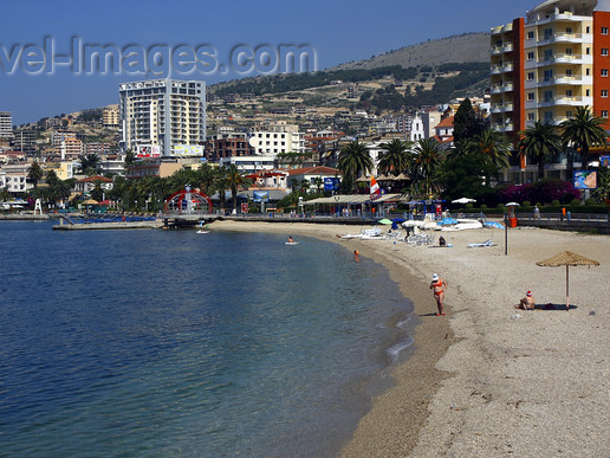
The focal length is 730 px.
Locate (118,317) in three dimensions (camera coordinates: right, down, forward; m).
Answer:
(-7.97, 3.80, 30.95)

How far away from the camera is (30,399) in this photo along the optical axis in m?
18.5

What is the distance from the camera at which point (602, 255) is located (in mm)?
40001

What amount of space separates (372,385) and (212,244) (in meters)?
59.8

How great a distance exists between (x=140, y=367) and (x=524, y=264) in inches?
952

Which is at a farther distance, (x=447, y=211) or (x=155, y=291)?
(x=447, y=211)

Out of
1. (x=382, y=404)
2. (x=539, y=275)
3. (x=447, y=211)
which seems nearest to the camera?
(x=382, y=404)

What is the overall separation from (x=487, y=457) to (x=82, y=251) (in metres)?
65.5

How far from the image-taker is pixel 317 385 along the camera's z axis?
18857mm

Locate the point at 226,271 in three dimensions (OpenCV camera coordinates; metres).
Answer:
(-5.32, 2.88, 49.04)

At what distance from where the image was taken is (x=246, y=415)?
652 inches

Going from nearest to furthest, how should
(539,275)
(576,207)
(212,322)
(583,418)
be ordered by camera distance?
(583,418) < (212,322) < (539,275) < (576,207)

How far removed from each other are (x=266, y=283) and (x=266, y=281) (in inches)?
45.5

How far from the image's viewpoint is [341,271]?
150 feet

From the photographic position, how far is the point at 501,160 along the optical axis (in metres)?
79.2

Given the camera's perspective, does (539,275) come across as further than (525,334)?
Yes

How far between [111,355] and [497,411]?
43.3ft

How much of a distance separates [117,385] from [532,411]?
1085cm

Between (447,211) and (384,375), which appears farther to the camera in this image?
(447,211)

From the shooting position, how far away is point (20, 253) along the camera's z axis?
71.2 metres

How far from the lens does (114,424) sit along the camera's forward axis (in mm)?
16329

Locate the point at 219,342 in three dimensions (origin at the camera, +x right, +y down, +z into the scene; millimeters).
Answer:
(-2928, 3870, 24806)

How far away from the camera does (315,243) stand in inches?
2843
